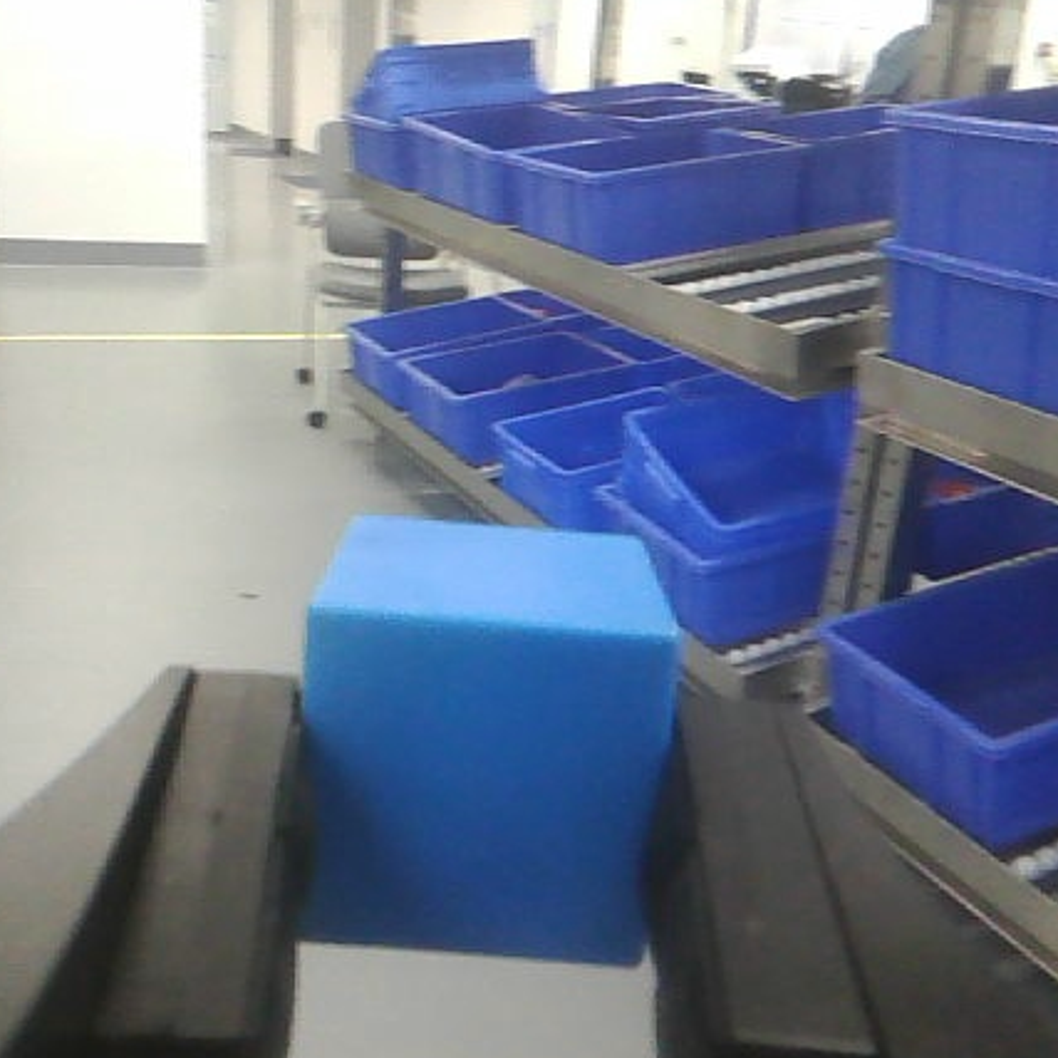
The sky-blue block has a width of 3.1 cm.
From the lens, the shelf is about 177.4 cm away.
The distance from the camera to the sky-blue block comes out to 10.6 cm.
